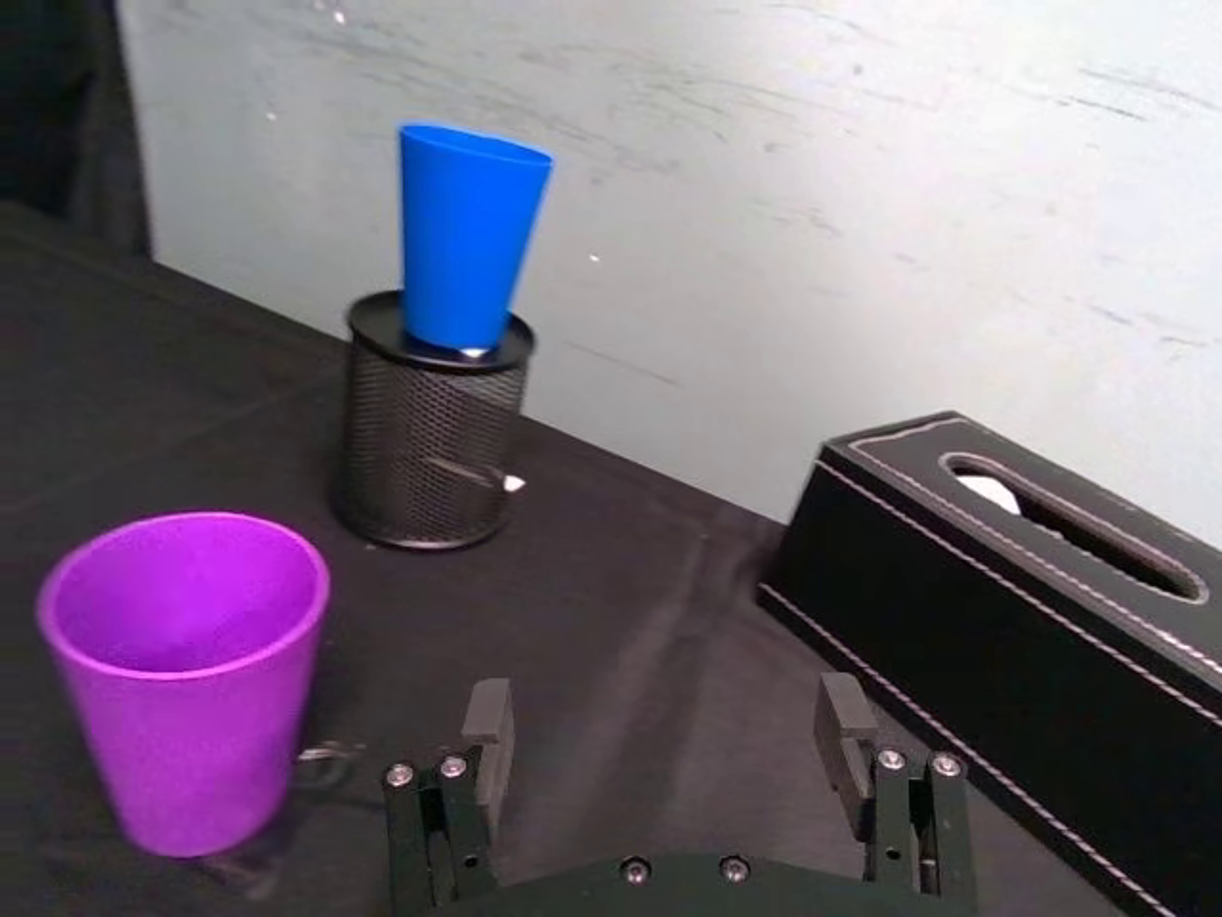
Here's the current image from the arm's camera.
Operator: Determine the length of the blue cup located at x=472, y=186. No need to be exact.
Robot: The real-world length of the blue cup located at x=472, y=186 comes to approximately 9 cm.
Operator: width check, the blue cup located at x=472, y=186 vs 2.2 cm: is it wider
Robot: yes
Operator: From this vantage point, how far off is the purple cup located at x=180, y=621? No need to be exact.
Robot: From the viewpoint of this photo, the purple cup located at x=180, y=621 is 22 cm away.
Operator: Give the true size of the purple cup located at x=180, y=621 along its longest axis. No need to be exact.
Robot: Taking its longest dimension, the purple cup located at x=180, y=621 measures about 9 cm.
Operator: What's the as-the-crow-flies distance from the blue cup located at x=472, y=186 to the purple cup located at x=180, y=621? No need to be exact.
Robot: Measured in 3D, the distance from the blue cup located at x=472, y=186 to the purple cup located at x=180, y=621 is 18 cm.
